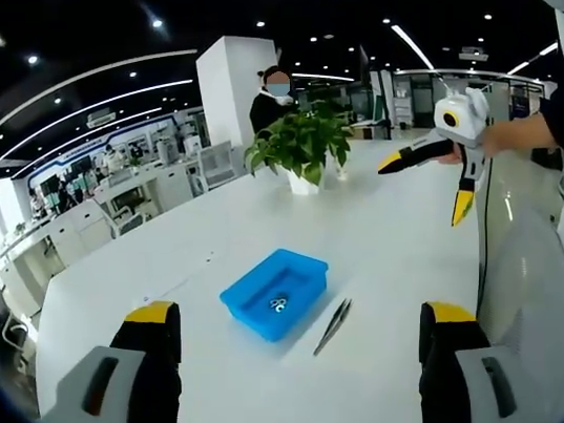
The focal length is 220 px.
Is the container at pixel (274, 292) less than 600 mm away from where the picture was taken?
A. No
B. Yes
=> B. Yes
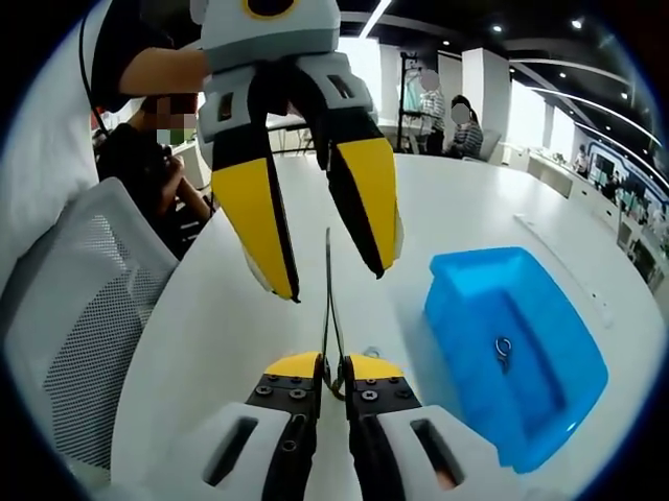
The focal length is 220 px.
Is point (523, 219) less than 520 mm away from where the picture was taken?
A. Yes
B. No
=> A. Yes
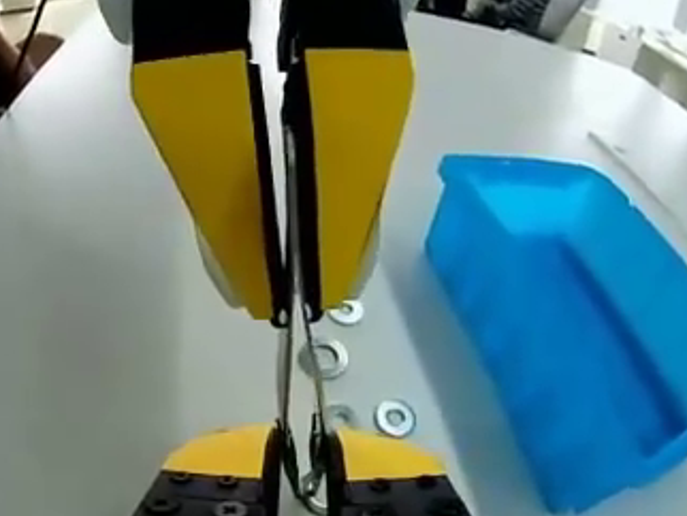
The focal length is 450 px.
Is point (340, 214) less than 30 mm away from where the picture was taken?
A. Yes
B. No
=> B. No
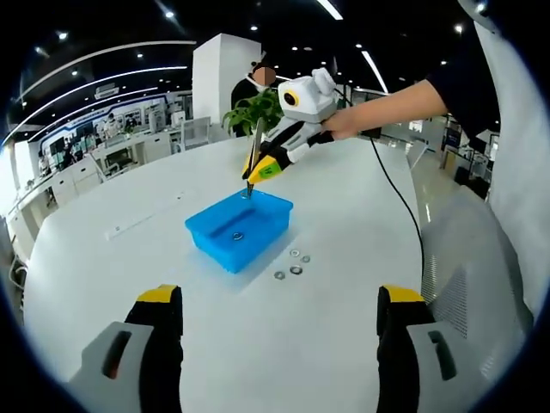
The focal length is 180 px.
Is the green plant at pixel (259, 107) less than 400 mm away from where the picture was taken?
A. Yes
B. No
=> B. No
